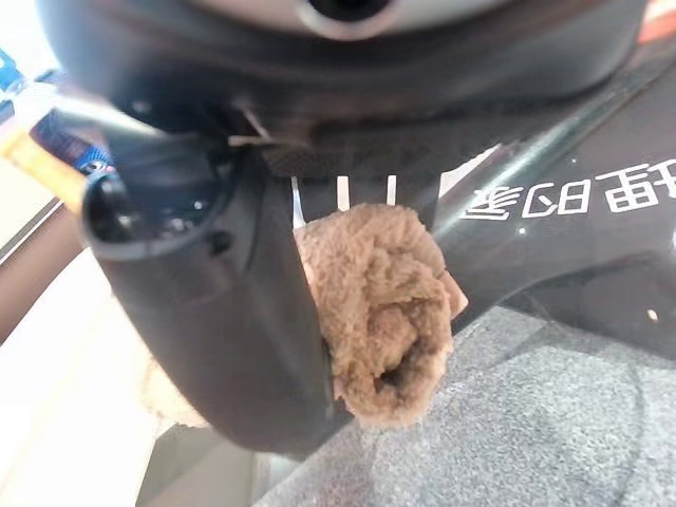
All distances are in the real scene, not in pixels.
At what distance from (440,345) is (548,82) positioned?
60 mm

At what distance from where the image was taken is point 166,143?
0.051 meters

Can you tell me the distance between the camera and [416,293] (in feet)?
0.259

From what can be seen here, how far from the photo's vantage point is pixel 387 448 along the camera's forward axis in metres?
0.473

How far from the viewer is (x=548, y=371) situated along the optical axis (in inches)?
16.11

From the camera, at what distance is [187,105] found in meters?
0.049

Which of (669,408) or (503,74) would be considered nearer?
(503,74)

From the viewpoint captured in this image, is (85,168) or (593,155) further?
(85,168)

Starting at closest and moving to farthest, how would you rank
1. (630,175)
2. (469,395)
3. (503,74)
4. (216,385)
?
(503,74)
(216,385)
(630,175)
(469,395)

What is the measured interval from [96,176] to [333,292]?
0.163 feet

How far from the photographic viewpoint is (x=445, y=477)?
40.3cm

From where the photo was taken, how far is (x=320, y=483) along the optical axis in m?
0.501

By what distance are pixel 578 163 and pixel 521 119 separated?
131 mm

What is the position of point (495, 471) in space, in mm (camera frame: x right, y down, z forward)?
(187, 242, 373)

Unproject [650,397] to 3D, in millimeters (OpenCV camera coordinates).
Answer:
(335, 141, 334)

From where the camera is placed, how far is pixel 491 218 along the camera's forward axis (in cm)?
15.9

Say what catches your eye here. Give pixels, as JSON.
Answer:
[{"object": "cloth", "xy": [382, 307]}]

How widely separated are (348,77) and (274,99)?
0.012 m
